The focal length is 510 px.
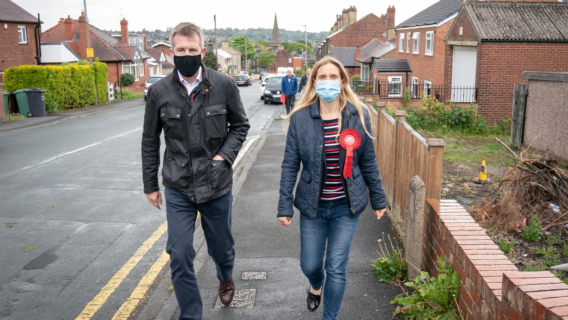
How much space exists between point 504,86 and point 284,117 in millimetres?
16504

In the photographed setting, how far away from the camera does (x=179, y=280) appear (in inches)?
147

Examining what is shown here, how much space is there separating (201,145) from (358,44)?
69991mm

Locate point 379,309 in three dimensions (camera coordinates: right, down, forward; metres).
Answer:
(0.77, 1.21, 4.16)

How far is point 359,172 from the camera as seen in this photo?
3.78 m

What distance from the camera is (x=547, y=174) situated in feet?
20.9

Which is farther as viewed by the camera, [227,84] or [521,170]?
[521,170]

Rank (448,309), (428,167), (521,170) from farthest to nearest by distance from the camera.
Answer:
(521,170) → (428,167) → (448,309)

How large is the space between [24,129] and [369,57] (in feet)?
113

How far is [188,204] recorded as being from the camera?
12.7ft

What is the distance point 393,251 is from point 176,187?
2255 millimetres

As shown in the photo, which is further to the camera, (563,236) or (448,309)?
(563,236)

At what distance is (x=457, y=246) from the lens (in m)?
3.58

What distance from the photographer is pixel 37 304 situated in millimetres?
4570

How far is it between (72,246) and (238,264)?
220 centimetres

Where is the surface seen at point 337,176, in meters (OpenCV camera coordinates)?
(0.39, 0.12, 3.71)

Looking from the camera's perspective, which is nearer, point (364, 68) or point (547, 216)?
point (547, 216)

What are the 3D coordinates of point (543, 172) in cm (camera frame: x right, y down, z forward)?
(326, 15, 644)

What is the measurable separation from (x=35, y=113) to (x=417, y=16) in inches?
989

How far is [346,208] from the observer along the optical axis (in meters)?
3.73

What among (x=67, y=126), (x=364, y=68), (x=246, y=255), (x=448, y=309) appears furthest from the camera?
(x=364, y=68)

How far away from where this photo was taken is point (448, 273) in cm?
371

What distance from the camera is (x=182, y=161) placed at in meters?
3.82
